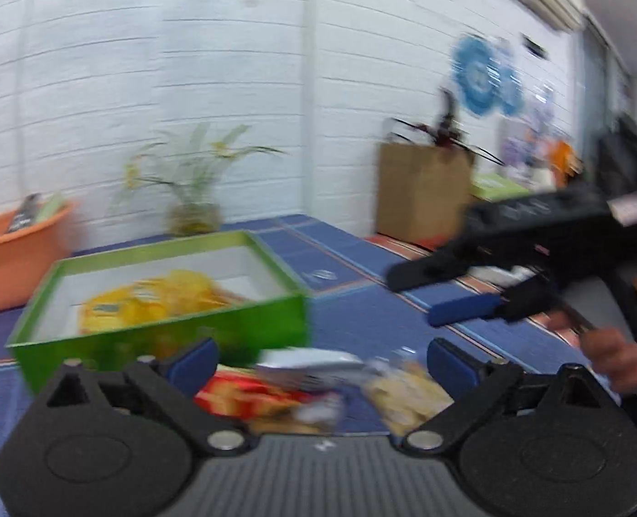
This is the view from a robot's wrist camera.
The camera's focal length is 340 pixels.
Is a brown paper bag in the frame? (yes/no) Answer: Yes
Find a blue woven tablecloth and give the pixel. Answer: (362, 311)
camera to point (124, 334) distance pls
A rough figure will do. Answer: Roughly 9 in
